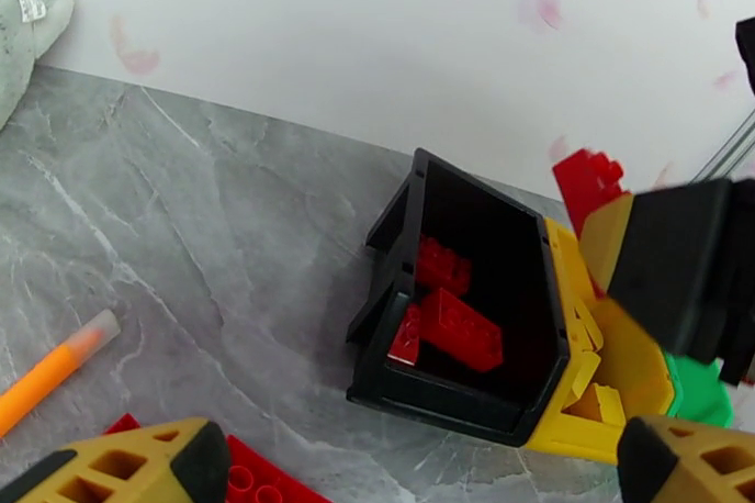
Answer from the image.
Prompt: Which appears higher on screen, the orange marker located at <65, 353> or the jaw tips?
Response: the orange marker located at <65, 353>

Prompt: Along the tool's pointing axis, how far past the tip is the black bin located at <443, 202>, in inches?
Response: ~10.4 in

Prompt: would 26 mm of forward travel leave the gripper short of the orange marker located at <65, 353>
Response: yes

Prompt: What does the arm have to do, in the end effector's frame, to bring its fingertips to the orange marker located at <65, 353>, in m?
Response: left 0.181 m, down 0.050 m, forward 0.060 m

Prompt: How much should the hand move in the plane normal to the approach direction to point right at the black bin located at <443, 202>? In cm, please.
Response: right 1.3 cm, down 6.7 cm

